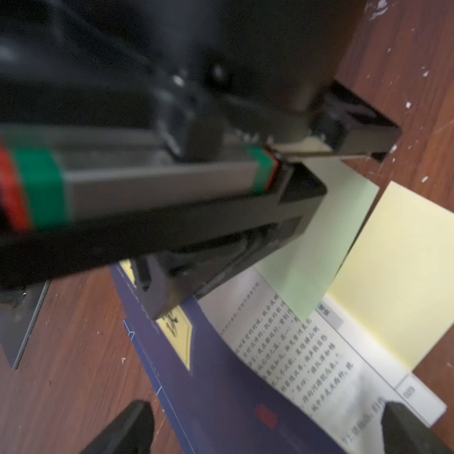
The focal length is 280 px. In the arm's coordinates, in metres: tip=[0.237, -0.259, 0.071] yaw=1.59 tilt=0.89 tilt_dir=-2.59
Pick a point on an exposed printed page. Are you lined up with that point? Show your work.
Exposed printed page: at (299, 349)
Spot straight below the gripper: (327, 370)
Error right in the picture ≈ -0.015 m
Error up in the picture ≈ 0.009 m
Picture right, in the arm's axes = (cos(yaw), sin(yaw)) = (cos(1.59), sin(1.59)) = (-0.019, 1.000)
Picture up, in the arm's axes = (-sin(yaw), cos(yaw)) = (-1.000, -0.019)
Move = error right × picture right + error up × picture up = -0.015 × (-0.019, 1.000) + 0.009 × (-1.000, -0.019) = (-0.009, -0.015) m
New position = tip + move = (0.237, -0.259) + (-0.009, -0.015) = (0.228, -0.274) m
Distance to move = √((-0.009)² + (-0.015)²) = 0.017 m
Lined up (within 0.02 m)? 0.017 < 0.02, so yes
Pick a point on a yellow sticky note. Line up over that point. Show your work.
Yellow sticky note: at (416, 274)
Spot straight below the gripper: (327, 370)
Error right in the picture ≈ 0.046 m
Error up in the picture ≈ 0.043 m
Picture right, in the arm's axes = (cos(yaw), sin(yaw)) = (cos(1.59), sin(1.59)) = (-0.019, 1.000)
Picture up, in the arm's axes = (-sin(yaw), cos(yaw)) = (-1.000, -0.019)
Move = error right × picture right + error up × picture up = 0.046 × (-0.019, 1.000) + 0.043 × (-1.000, -0.019) = (-0.044, 0.045) m
New position = tip + move = (0.237, -0.259) + (-0.044, 0.045) = (0.193, -0.214) m
Distance to move = √((-0.044)² + 0.045²) = 0.063 m
Lined up to begin with (within 0.02 m)? 0.063 ≥ 0.02, so no
